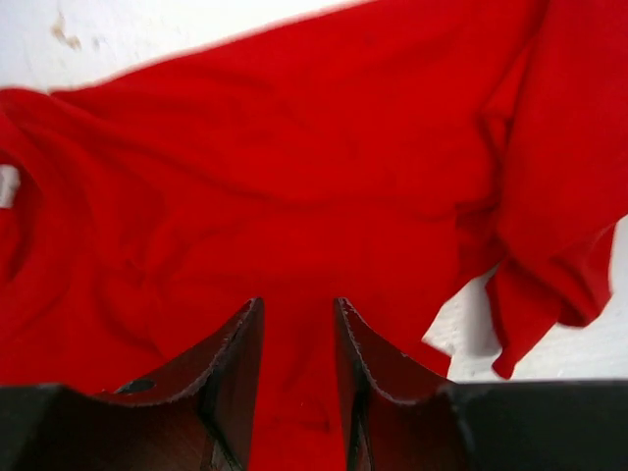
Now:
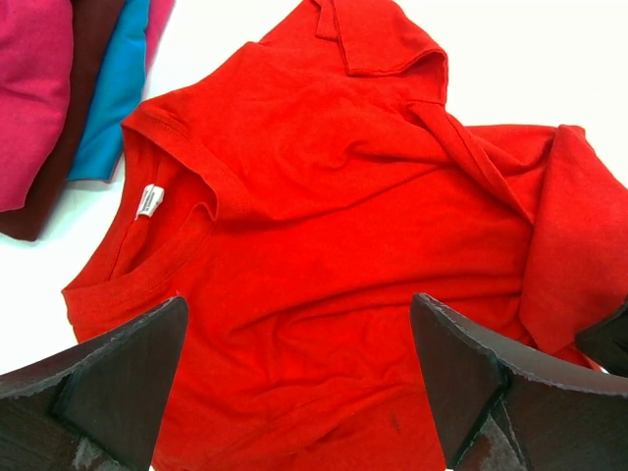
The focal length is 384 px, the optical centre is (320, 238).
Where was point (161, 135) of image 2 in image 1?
out of view
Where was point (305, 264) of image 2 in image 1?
[210, 210]
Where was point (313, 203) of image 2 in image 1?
[200, 128]
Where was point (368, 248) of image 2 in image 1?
[284, 168]
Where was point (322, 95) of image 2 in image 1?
out of view
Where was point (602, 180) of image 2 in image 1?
out of view
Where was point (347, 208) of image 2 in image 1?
[247, 121]
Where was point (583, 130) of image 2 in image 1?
out of view
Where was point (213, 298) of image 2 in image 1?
[114, 280]
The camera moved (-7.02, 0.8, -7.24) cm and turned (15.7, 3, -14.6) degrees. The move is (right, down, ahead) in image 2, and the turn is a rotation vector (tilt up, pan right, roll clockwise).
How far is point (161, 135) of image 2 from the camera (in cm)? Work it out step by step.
Same point in image 1: out of view, so can't triangulate
Depth ~ 29.5 cm
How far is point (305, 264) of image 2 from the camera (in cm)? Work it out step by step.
Same point in image 1: (210, 210)
Lens distortion: small
With the camera's turn undone = (210, 210) rotated by (-15.7, -3, 14.6) degrees = (184, 285)
Shift in x = 184 - 305 = -121 px
Pixels from centre = 184 - 320 = -136 px
Depth = (focal length * move right - pixels from centre * move ahead) / shift = (384 * (-7.02) - (-136) * (-7.24)) / (-121) = (-2695.68 - 984.64) / (-121) = -3680.32 / (-121) = 30.4 cm
